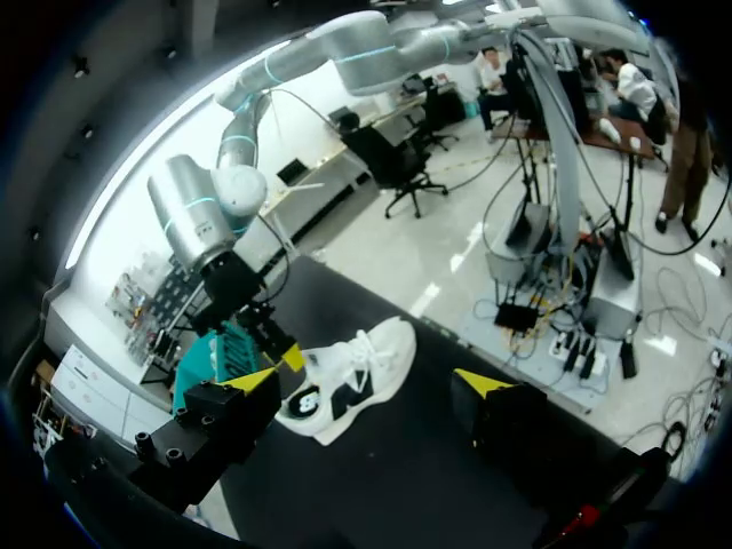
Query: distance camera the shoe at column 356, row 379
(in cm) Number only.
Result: 37.5
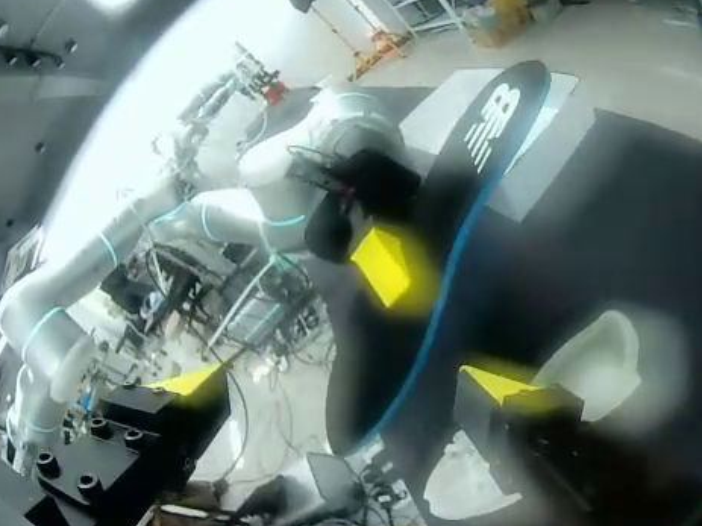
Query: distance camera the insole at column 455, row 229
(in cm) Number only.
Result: 13.9
